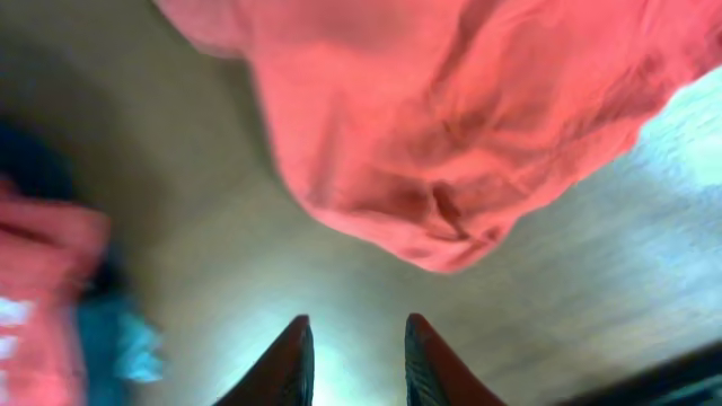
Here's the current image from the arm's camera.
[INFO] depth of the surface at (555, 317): 30.1cm
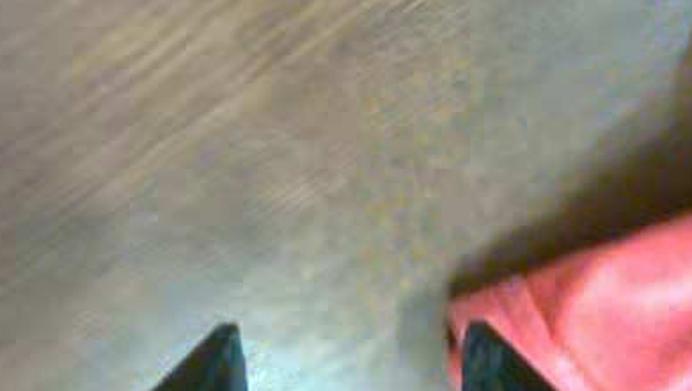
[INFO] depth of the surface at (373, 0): 12.1cm
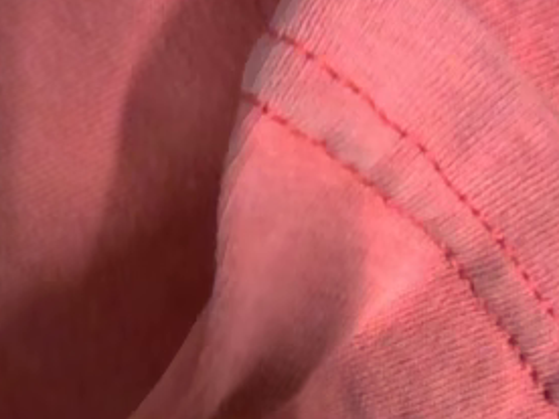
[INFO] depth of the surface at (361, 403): 9.2cm
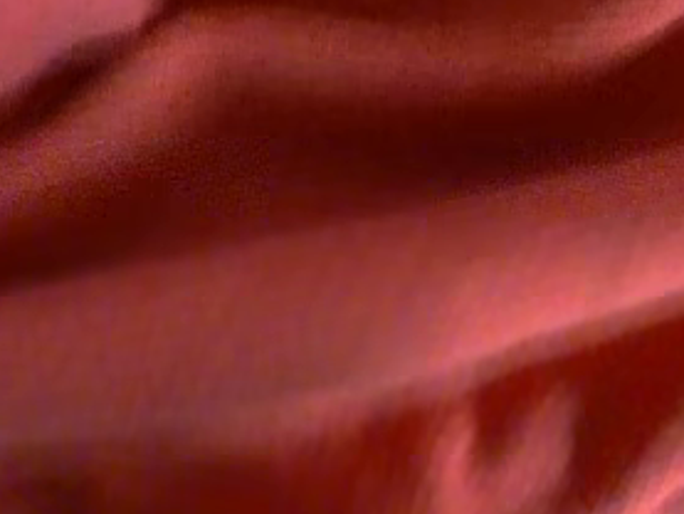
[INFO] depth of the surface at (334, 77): 7.8cm
